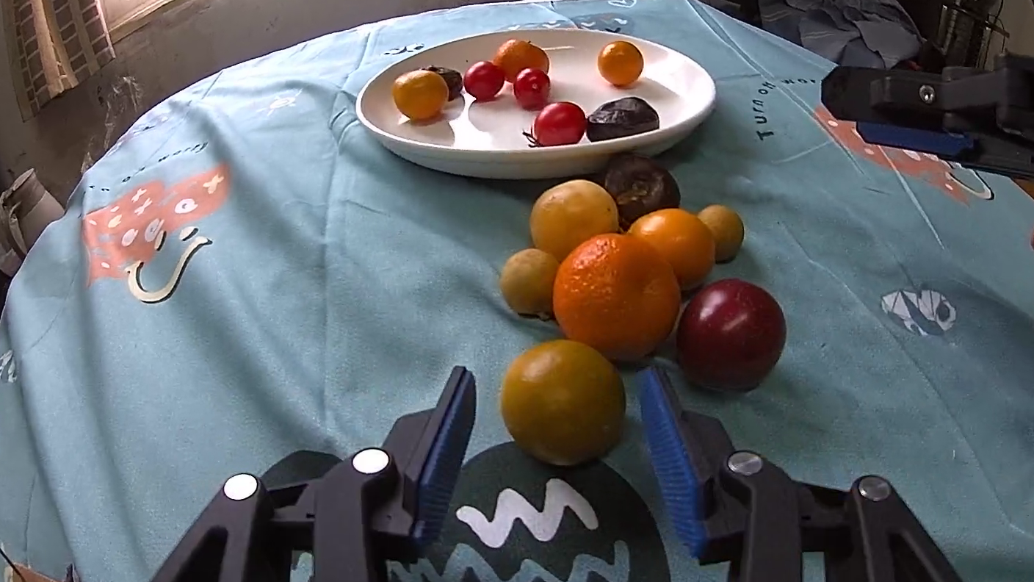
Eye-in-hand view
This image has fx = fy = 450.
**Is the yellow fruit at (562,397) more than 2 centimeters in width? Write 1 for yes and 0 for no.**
1

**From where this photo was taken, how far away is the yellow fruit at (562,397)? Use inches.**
That's 5.0 inches.

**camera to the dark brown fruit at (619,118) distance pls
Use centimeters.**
It's about 24.5 centimeters away.

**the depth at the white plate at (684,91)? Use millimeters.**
Somewhere near 316 millimeters.

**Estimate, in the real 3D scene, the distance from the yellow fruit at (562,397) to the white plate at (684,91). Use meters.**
It comes to 0.271 meters.

